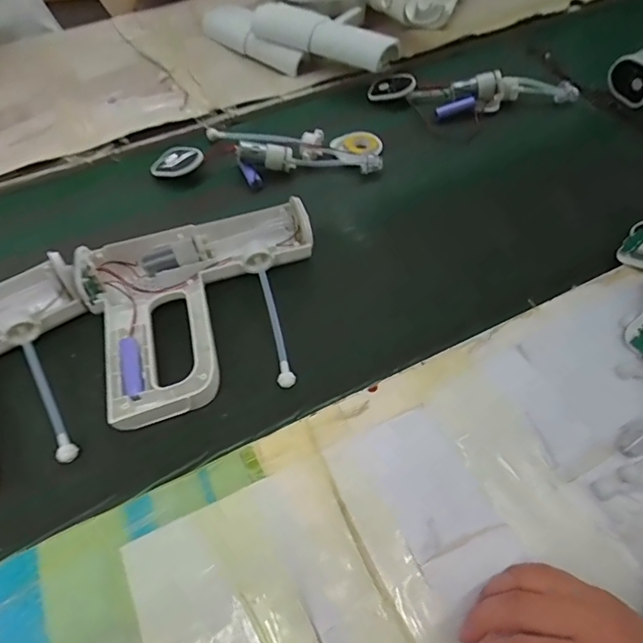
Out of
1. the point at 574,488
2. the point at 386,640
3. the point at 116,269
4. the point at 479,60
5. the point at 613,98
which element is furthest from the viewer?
the point at 479,60

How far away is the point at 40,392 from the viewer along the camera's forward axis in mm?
406

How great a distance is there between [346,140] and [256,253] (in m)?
0.219

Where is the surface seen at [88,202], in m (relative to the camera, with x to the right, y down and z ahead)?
(-0.259, -0.132, 0.555)

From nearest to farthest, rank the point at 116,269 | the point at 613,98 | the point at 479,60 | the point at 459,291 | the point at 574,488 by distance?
the point at 574,488, the point at 116,269, the point at 459,291, the point at 613,98, the point at 479,60

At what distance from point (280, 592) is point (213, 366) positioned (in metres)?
0.175

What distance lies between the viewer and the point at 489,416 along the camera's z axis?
14.62 inches

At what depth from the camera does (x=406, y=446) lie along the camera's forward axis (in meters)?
0.369

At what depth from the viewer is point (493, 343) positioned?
0.419 metres

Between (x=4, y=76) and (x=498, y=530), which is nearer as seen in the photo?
(x=498, y=530)

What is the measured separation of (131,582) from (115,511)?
0.176 feet

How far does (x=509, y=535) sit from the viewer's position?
334 millimetres

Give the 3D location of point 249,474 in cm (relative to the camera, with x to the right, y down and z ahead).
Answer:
(-5.3, 11.2, 36.5)

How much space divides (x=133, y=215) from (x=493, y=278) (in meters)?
0.422

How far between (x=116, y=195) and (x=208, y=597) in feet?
1.409

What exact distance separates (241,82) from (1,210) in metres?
0.337

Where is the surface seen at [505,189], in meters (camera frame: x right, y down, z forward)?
(0.206, -0.147, 0.557)

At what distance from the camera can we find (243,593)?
319 millimetres

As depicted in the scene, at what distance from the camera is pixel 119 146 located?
596mm

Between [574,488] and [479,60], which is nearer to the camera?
[574,488]

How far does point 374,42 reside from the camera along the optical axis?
0.619m

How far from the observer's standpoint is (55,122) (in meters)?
0.632
